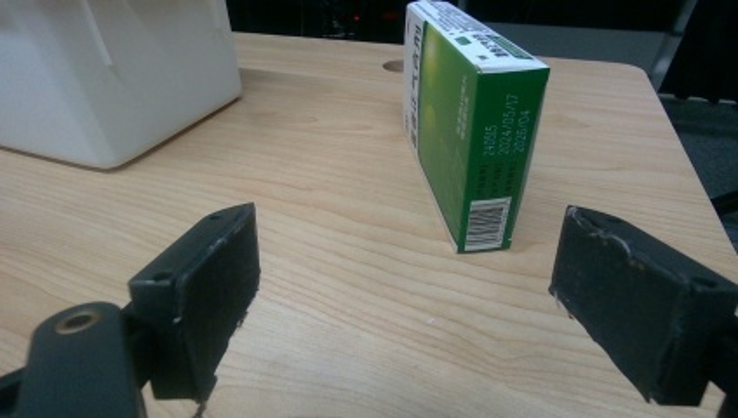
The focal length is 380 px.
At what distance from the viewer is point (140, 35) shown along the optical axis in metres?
0.248

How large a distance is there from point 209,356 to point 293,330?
0.296 ft

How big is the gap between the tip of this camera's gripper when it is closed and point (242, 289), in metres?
0.047

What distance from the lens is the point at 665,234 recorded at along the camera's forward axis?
0.201 metres

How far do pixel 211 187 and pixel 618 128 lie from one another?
311 millimetres

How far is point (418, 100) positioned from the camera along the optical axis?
23.9 centimetres

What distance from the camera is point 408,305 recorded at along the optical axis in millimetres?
168

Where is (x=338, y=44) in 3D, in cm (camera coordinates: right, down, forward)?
(-4.1, -22.6, 51.9)

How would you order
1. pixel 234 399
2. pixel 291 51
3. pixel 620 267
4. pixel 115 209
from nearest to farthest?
1. pixel 620 267
2. pixel 234 399
3. pixel 115 209
4. pixel 291 51

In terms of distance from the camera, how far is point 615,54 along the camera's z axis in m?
1.271

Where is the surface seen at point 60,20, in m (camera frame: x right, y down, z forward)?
(-0.168, -0.103, 0.205)

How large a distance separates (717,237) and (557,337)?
0.121 meters

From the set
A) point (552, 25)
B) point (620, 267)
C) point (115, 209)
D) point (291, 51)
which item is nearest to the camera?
point (620, 267)

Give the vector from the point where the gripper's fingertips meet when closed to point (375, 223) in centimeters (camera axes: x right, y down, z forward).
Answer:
(-0.5, 0.2, 10.1)

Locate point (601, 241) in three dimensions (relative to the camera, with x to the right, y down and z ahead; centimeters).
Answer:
(4.9, 0.7, 7.8)

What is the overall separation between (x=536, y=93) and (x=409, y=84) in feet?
0.394

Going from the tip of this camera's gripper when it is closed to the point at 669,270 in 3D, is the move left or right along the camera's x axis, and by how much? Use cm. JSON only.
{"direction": "right", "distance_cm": 4.3}

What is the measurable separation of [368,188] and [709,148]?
149.9cm

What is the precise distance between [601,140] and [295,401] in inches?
10.97

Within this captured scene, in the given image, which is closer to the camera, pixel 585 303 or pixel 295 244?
pixel 585 303

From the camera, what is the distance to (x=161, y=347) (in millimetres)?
65

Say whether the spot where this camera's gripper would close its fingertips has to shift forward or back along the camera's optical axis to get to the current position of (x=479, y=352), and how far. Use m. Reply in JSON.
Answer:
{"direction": "forward", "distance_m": 0.036}

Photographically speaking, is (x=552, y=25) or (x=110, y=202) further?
(x=552, y=25)

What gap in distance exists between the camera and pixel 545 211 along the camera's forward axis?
8.59 inches

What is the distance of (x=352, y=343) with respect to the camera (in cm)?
15.3

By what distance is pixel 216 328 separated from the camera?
7.5 centimetres

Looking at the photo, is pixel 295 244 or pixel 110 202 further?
pixel 110 202
